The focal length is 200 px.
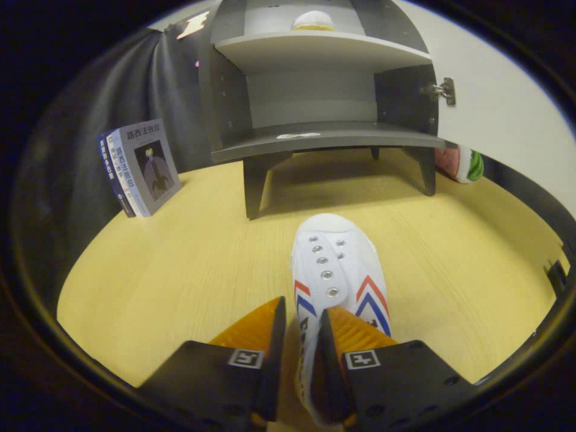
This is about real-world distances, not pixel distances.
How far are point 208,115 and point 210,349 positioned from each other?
0.265m

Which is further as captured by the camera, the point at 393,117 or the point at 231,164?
the point at 231,164

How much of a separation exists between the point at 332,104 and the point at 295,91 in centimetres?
10.6

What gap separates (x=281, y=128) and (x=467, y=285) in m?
0.437

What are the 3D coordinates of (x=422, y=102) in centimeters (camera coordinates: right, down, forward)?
(23.1, -24.0, 23.2)

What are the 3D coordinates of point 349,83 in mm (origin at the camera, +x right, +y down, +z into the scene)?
(150, -417, 395)

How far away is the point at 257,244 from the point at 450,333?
257mm

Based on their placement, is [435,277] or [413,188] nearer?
[435,277]

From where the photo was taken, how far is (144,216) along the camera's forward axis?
40.7 cm

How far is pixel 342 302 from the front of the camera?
121 mm

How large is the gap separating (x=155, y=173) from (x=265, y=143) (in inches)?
13.86

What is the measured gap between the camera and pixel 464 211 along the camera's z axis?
242mm

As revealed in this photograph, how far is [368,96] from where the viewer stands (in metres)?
0.418

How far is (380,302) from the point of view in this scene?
0.397 feet

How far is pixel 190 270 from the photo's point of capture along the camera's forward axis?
0.233 m

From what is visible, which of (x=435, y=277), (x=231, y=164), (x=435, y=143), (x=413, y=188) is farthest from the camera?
(x=231, y=164)

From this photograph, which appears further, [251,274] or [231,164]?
[231,164]

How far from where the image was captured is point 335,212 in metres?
0.298

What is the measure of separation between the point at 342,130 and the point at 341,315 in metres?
0.307

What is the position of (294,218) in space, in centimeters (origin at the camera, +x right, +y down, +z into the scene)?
(1.0, 0.4, 29.8)

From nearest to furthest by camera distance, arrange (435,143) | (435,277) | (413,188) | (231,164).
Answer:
(435,277) < (435,143) < (413,188) < (231,164)

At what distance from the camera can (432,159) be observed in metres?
0.267

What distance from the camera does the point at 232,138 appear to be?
0.913 feet
